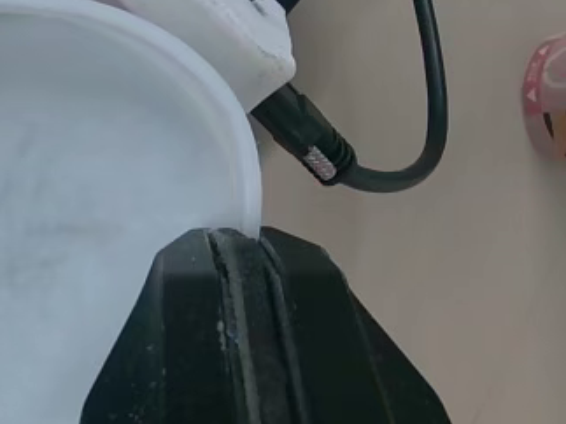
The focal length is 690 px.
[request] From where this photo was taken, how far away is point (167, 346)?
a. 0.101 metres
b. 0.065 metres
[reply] b.
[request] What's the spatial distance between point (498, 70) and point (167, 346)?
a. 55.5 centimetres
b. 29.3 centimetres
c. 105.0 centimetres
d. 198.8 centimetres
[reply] b.
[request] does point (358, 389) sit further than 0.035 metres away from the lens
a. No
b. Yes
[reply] b.
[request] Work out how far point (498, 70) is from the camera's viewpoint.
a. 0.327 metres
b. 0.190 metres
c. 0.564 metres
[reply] a.
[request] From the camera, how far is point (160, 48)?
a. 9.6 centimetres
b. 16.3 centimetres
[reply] a.
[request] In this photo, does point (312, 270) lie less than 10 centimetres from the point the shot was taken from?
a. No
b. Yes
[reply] b.
